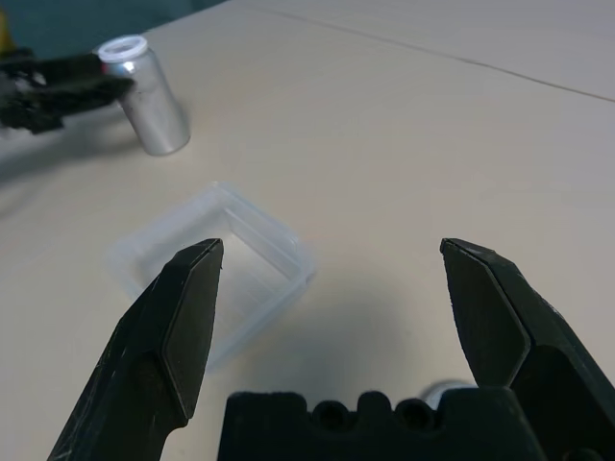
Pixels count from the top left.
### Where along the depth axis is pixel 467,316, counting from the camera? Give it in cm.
It's about 11 cm away.

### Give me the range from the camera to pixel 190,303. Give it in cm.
Approximately 9 cm.

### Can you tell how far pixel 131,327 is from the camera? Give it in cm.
Approximately 8 cm.

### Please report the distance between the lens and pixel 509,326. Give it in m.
It's about 0.08 m away.

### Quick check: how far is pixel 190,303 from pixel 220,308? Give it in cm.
Just about 19 cm.

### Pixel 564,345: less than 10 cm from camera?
Yes

